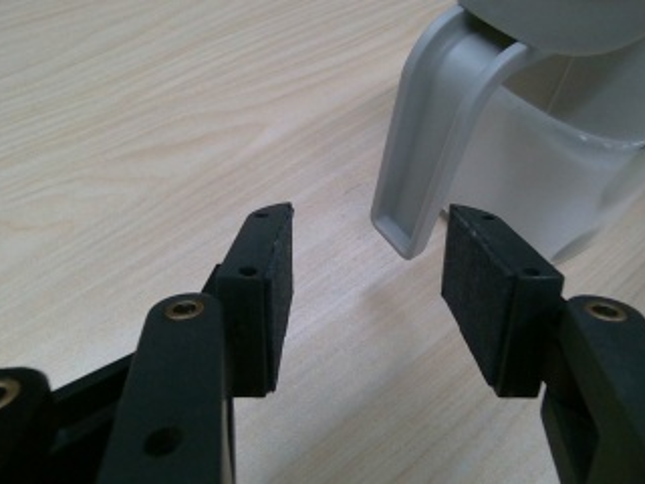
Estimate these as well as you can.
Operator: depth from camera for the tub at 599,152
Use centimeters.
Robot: roughly 11.4 centimeters
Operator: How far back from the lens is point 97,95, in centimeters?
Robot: roughly 23.0 centimeters
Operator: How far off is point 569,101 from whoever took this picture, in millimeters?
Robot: roughly 106 millimeters
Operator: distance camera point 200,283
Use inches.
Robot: roughly 6.5 inches
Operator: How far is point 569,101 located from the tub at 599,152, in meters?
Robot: roughly 0.019 meters
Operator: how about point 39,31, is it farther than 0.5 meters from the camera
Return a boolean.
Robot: false
